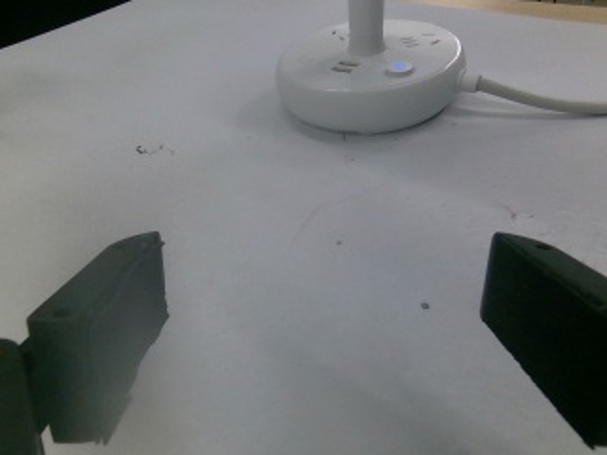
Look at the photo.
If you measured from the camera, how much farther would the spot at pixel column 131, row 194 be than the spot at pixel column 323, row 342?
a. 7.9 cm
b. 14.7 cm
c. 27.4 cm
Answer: a.
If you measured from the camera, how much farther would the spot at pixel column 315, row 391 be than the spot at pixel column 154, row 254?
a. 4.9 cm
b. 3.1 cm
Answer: a.
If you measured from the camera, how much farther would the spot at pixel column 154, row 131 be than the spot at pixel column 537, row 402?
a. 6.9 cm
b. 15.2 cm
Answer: b.
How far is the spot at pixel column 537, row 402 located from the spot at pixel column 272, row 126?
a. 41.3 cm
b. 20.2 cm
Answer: b.
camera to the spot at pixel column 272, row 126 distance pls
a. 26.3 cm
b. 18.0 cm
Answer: a.
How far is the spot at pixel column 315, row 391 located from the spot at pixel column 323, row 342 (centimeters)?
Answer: 1.8 cm
